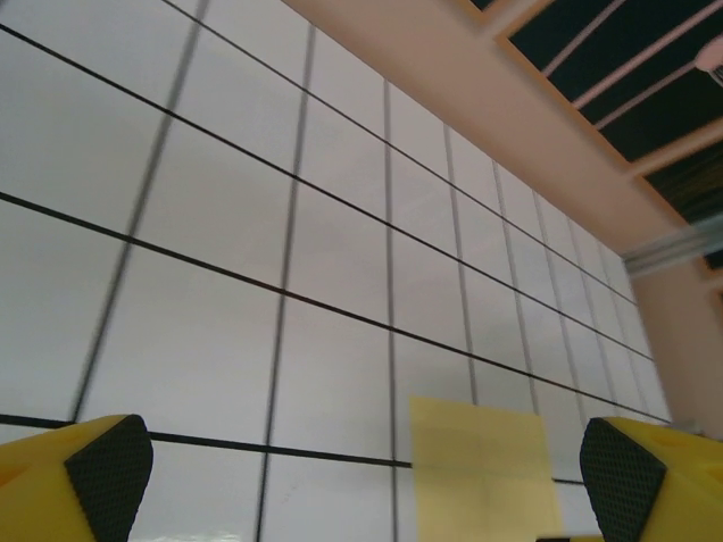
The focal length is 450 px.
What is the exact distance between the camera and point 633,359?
68.1cm

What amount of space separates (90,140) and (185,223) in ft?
0.226

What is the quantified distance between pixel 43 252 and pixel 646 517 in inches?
10.02

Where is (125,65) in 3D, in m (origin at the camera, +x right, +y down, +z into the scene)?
(-0.153, -0.133, 0.288)

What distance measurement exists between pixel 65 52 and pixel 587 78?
0.519 m

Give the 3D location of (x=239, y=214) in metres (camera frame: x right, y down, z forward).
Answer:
(-0.083, -0.038, 0.304)

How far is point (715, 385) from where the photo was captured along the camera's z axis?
2.329 ft

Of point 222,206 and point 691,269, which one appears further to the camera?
point 691,269

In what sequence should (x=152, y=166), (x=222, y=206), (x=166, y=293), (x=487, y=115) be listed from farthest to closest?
(x=487, y=115) > (x=222, y=206) > (x=152, y=166) > (x=166, y=293)

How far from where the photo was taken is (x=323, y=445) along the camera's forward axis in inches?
11.01

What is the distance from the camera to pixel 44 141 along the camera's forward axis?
9.37 inches

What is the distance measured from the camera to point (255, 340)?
0.908 ft

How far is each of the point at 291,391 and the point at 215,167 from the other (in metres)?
0.158

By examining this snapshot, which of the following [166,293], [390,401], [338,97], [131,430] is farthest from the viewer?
[338,97]

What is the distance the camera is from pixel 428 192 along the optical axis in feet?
1.542

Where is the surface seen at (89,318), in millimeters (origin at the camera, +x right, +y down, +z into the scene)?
(-135, 24, 221)

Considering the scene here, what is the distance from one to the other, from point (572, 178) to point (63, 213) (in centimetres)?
65.7

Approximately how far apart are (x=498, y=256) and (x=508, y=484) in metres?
0.245

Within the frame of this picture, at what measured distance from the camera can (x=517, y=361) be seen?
464mm

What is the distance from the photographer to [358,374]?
320 millimetres

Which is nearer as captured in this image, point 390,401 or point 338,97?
point 390,401

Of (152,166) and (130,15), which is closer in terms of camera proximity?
(152,166)

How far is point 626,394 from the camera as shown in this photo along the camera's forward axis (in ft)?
2.023
